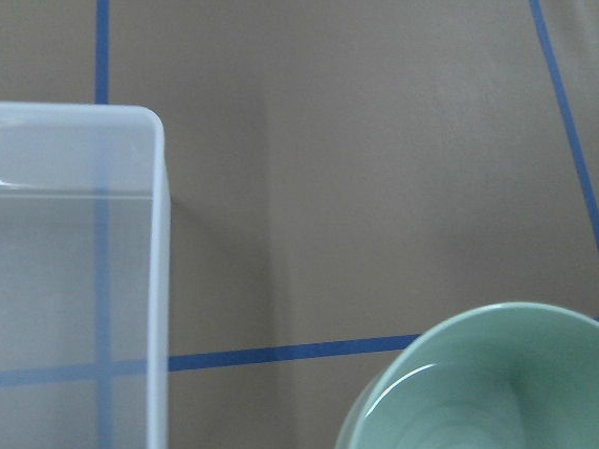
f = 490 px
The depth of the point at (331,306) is 36.4 cm.
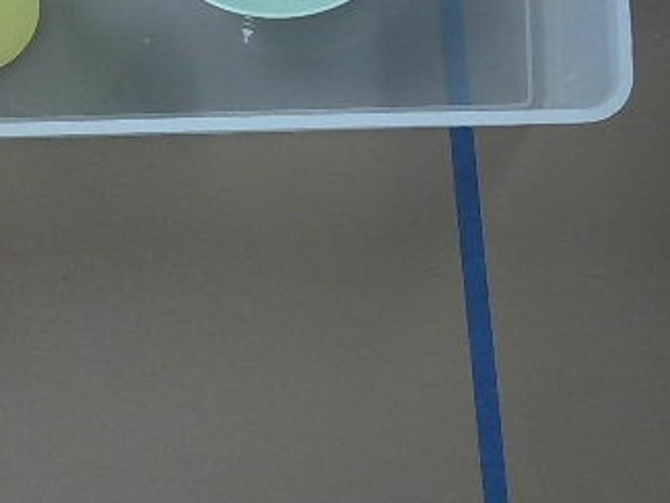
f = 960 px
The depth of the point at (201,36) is 40.3 cm.
